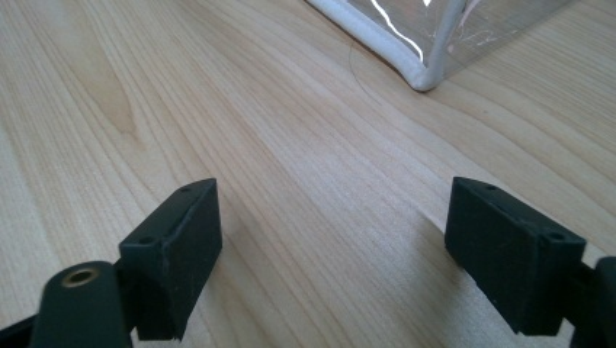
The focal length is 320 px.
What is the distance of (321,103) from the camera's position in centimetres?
13.3

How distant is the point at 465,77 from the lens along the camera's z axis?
14.1cm

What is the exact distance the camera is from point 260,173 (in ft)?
0.38

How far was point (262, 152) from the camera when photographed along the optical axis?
0.396 feet

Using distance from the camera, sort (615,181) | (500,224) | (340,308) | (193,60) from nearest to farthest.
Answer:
(500,224) → (340,308) → (615,181) → (193,60)

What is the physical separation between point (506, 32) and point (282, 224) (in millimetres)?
147

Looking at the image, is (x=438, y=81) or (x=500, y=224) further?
(x=438, y=81)

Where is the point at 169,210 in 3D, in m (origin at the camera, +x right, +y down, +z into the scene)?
(-0.031, 0.008, 0.070)

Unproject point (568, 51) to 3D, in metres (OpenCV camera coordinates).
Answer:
(0.125, -0.059, 0.150)

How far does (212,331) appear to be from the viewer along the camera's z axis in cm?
9.0

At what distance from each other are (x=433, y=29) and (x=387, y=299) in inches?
5.18

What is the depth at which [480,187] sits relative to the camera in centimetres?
7.9

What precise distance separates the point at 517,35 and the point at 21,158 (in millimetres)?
225

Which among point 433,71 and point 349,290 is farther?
point 433,71

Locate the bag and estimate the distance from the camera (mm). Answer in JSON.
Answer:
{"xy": [427, 71], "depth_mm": 130}

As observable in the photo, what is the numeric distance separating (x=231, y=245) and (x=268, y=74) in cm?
7.8

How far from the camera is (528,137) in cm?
12.4

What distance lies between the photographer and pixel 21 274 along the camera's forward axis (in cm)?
9.8
